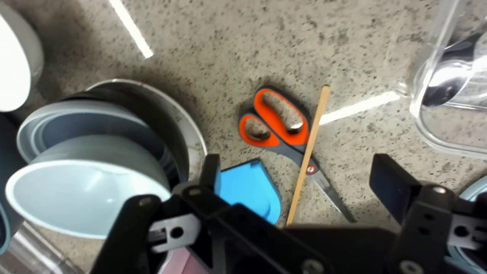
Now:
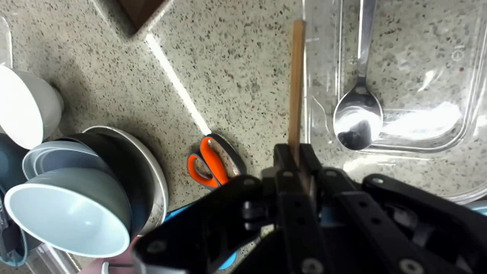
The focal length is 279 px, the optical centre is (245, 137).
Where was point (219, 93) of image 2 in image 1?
[292, 44]
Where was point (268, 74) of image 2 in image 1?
[364, 24]
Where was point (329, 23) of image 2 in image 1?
out of view
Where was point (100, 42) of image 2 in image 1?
out of view
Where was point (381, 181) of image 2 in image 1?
on the gripper
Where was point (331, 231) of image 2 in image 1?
on the gripper
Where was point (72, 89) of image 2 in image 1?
[60, 27]
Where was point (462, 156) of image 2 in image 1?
out of view
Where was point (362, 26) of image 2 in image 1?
out of view
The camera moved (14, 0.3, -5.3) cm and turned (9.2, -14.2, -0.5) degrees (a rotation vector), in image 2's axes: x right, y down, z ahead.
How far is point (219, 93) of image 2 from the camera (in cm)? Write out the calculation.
In image 1: (292, 44)
Lens distortion: small
Corrected for the turn = (292, 44) rotated by (-9.2, 14.2, 0.5) degrees = (365, 88)
Shift in x = 365 - 219 = 146 px
Pixels from centre = 365 - 245 = 120 px
Depth = (focal length * move right - pixels from centre * move ahead) / shift = (279 * 14 - 120 * (-5.3)) / 146 = (3906 - (-636)) / 146 = 4542 / 146 = 31.1 cm
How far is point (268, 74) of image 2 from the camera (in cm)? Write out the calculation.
In image 1: (364, 24)
Lens distortion: small
Corrected for the turn = (364, 24) rotated by (-9.2, 14.2, 0.5) degrees = (449, 62)
Shift in x = 449 - 268 = 181 px
Pixels from centre = 449 - 245 = 204 px
Depth = (focal length * move right - pixels from centre * move ahead) / shift = (279 * 14 - 204 * (-5.3)) / 181 = (3906 - (-1081.2)) / 181 = 4987.2 / 181 = 27.6 cm
